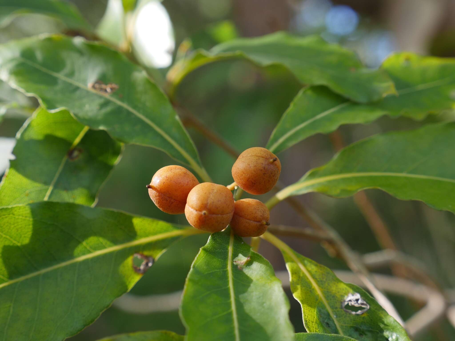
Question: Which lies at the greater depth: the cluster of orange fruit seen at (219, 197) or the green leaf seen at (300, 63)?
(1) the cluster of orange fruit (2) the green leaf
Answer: 2

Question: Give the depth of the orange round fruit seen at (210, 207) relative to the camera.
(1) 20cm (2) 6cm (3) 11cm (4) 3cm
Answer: 3

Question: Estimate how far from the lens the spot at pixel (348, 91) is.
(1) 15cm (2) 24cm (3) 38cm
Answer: 1

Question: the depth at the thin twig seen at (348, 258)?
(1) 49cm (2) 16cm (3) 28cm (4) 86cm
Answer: 2

